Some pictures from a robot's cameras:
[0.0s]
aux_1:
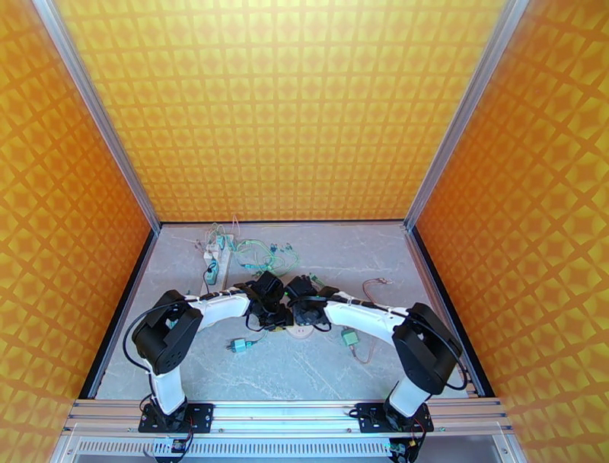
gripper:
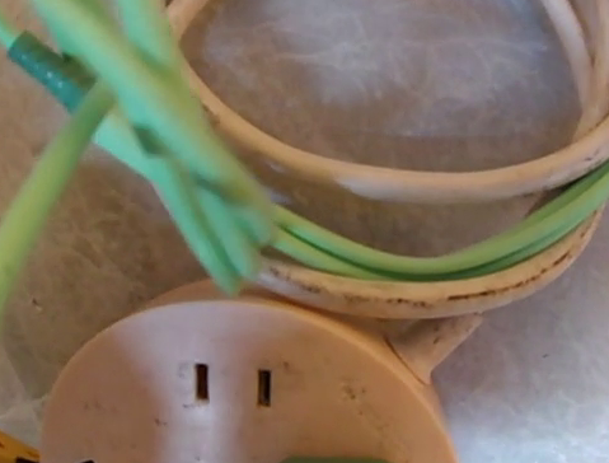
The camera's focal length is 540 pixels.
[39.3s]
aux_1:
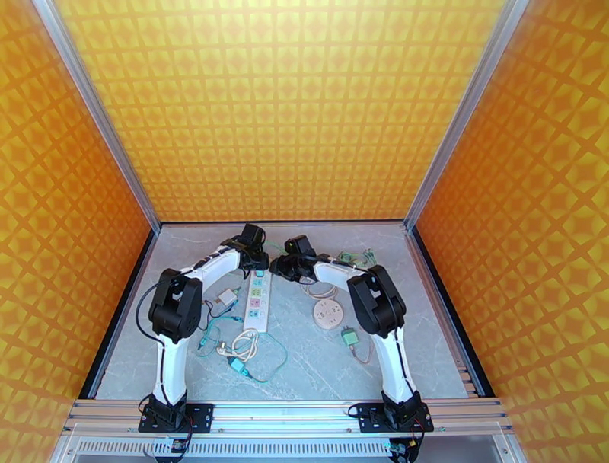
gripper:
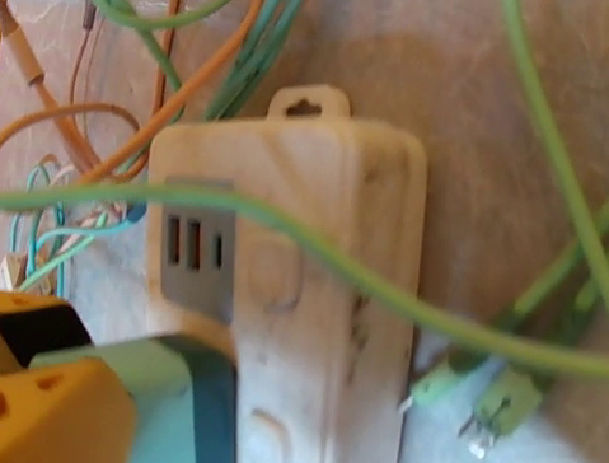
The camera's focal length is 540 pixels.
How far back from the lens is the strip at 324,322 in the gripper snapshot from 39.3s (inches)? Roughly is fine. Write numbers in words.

Four inches.

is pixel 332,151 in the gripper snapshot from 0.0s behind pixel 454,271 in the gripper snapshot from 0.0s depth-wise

Yes.

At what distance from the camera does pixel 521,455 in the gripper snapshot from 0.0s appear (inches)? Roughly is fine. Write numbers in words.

Five inches.

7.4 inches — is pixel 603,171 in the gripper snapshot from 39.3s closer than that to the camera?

Yes.

